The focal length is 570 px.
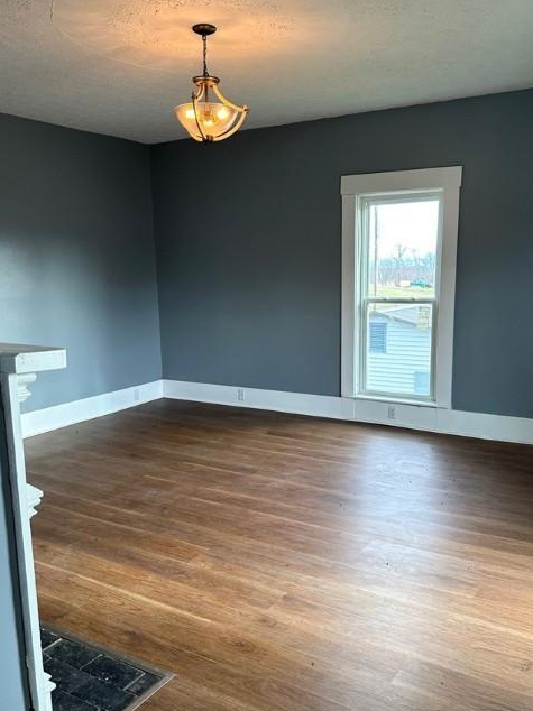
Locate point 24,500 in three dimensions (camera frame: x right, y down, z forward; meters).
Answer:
(-0.63, 0.38, 1.49)

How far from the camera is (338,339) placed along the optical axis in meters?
5.15

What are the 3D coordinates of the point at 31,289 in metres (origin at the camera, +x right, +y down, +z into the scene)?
(-2.02, -0.56, 4.96)

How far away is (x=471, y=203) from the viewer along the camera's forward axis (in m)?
4.40

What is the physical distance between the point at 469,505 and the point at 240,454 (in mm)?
1756

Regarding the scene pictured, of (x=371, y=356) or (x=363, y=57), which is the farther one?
(x=371, y=356)

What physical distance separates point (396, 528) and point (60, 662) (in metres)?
1.76

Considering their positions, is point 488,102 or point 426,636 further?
point 488,102

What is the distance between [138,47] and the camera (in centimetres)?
320

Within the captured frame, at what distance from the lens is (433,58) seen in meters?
3.44

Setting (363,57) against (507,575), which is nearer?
(507,575)

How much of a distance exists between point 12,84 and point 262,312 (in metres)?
2.74

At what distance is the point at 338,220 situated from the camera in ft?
16.5

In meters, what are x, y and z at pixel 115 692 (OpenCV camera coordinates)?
(-0.51, 1.15, 1.92)

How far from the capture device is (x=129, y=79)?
381cm

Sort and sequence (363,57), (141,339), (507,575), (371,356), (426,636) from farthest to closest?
1. (141,339)
2. (371,356)
3. (363,57)
4. (507,575)
5. (426,636)

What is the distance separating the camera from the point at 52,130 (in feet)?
16.5

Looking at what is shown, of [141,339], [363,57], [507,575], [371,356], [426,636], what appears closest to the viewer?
[426,636]

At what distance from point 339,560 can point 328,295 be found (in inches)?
113

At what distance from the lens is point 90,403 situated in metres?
5.52

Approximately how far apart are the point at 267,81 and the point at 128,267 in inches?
105

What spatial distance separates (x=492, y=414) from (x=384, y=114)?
2.61 metres

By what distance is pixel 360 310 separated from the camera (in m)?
5.05
